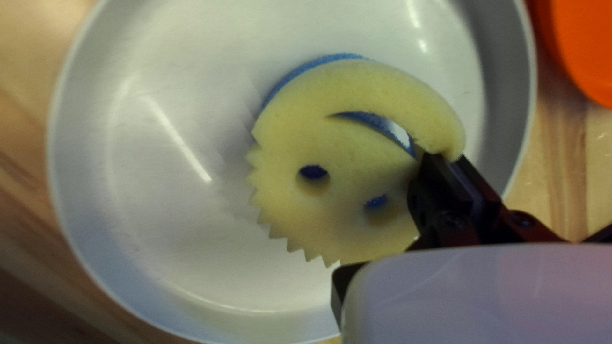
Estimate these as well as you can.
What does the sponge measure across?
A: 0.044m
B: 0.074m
B
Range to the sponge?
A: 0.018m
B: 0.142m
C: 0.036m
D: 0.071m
B
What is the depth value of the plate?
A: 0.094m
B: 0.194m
B
